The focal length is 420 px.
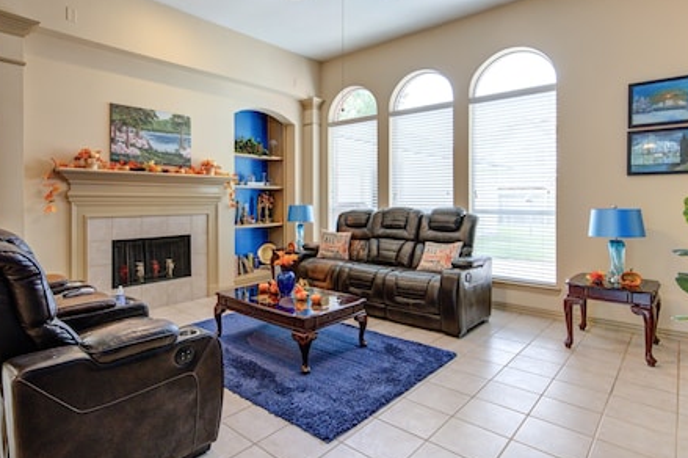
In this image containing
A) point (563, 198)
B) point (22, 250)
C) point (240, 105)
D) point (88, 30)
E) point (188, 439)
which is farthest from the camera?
point (240, 105)

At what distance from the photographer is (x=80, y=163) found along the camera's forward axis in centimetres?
376

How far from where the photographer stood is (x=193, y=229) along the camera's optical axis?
4.97 meters

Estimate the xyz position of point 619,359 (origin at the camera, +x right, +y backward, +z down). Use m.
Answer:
(2.07, -3.50, 0.98)

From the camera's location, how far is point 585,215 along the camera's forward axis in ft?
14.3

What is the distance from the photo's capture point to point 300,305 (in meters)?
3.33

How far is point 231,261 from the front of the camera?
17.9ft

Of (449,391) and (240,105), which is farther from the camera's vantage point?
(240,105)

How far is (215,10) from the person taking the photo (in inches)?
174

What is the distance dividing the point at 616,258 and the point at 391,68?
344 centimetres

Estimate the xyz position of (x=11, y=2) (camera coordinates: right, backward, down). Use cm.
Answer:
(-279, -311, -190)

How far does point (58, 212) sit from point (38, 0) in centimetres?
190

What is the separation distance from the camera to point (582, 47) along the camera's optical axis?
4.24 m

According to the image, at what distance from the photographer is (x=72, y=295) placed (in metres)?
2.78

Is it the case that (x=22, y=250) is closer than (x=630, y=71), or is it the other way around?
(x=22, y=250)

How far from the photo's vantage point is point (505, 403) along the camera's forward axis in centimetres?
277

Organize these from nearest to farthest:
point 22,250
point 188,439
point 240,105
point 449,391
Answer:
1. point 22,250
2. point 188,439
3. point 449,391
4. point 240,105

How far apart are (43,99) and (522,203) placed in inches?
196

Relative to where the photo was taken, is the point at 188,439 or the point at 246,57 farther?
the point at 246,57

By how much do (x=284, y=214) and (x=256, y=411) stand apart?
162 inches

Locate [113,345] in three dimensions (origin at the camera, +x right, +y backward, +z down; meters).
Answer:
(-0.93, -1.63, 0.46)

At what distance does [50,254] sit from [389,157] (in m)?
4.09

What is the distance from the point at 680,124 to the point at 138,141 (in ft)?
16.9
